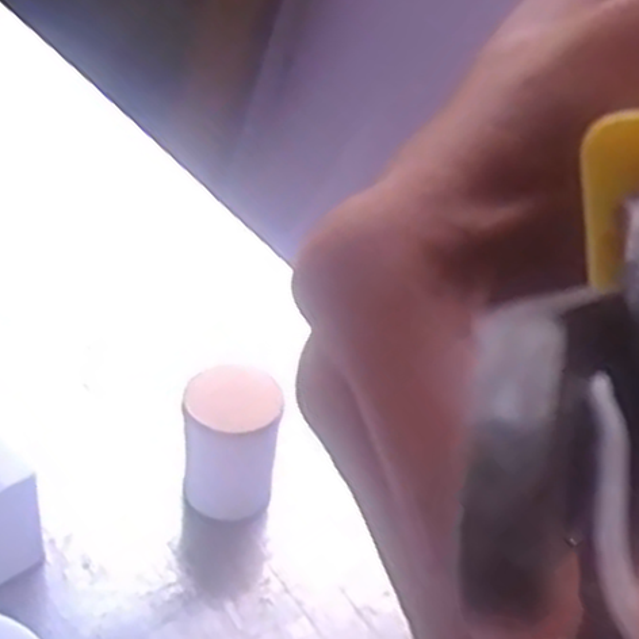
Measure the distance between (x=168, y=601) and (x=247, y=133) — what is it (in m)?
1.029

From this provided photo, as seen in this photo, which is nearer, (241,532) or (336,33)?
(241,532)

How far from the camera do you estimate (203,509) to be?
13.87 inches

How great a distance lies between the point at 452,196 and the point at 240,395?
195mm

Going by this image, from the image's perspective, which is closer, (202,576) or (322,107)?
(202,576)

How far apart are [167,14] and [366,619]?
4.164ft

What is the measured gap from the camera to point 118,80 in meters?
1.372

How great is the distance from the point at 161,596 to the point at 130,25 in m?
1.239

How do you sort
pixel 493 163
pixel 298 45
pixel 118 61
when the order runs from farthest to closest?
pixel 118 61 → pixel 298 45 → pixel 493 163

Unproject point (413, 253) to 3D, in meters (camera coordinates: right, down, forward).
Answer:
(0.013, -0.009, 0.141)

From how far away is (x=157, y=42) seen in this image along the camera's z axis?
1.446 metres

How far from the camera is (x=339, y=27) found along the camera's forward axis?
126.8cm

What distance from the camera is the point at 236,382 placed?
33.7 centimetres

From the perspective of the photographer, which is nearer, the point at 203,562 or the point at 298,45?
the point at 203,562

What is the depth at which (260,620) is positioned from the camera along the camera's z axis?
0.323 meters

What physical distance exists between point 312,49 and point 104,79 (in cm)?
29.5

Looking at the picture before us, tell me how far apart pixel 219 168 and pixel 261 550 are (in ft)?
3.296

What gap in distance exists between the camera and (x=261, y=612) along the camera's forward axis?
325 mm

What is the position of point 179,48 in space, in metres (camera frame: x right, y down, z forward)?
(-0.203, -0.394, 1.461)

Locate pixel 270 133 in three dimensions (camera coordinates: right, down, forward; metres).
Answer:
(-0.063, -0.239, 1.306)

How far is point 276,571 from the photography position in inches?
13.22

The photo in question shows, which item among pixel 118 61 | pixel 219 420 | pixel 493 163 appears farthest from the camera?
pixel 118 61

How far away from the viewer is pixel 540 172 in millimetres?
147
